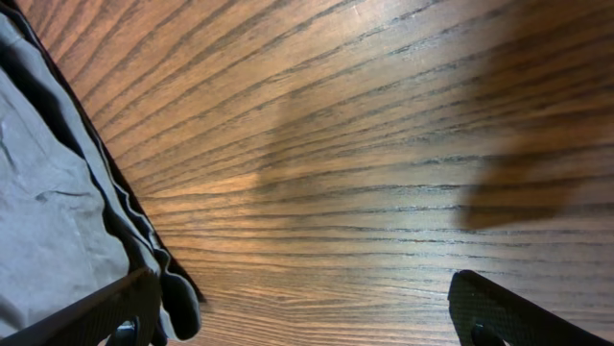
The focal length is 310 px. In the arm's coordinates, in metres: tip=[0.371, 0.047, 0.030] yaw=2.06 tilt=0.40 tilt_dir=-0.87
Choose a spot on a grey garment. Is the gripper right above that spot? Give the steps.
Grey garment: pixel (22, 59)
Going straight down, the gripper lands at: (341, 214)
Offset right in the image ≈ -0.175 m
Offset up in the image ≈ 0.050 m
Image right, in the arm's axes = (cos(yaw), sin(yaw)) = (cos(2.06), sin(2.06)) = (-0.470, 0.883)
Image up, in the arm's axes = (-sin(yaw), cos(yaw)) = (-0.883, -0.470)
Move = offset right * image right + offset up * image up = -0.175 * (-0.470, 0.883) + 0.050 * (-0.883, -0.470) = (0.038, -0.178) m
Target = tip + move = (0.371, 0.047) + (0.038, -0.178) = (0.409, -0.131) m
Distance to move = sqrt(0.038^2 + (-0.178)^2) = 0.182 m
Lined up (within 0.02 m)? 0.182 >= 0.02, so no
